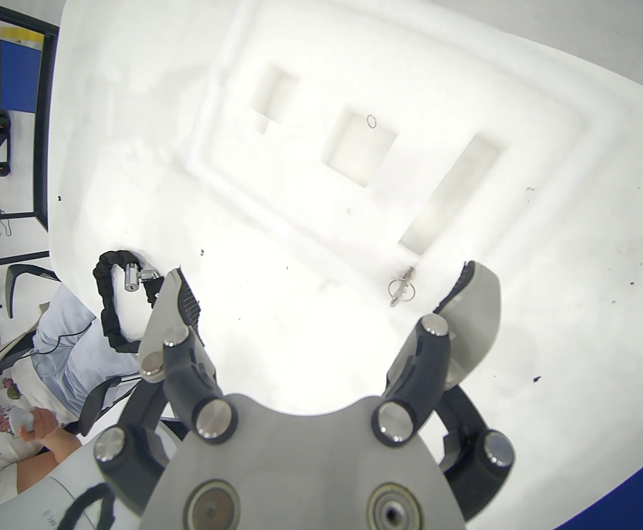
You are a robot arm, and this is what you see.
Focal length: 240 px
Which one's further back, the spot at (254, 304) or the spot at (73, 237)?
The spot at (73, 237).
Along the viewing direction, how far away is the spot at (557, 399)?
199 mm.
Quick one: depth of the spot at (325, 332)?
283 mm.
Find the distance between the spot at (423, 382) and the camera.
67 mm.
